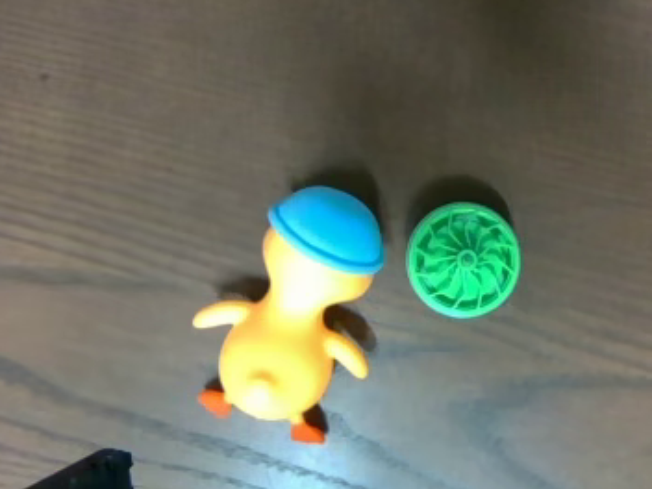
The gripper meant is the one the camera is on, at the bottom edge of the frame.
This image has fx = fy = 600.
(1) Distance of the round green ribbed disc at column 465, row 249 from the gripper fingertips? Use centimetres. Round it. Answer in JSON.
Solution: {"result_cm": 18}
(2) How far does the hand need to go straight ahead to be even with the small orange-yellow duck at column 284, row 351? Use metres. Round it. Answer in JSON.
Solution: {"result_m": 0.14}
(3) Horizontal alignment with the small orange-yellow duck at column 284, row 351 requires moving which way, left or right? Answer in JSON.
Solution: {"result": "left"}
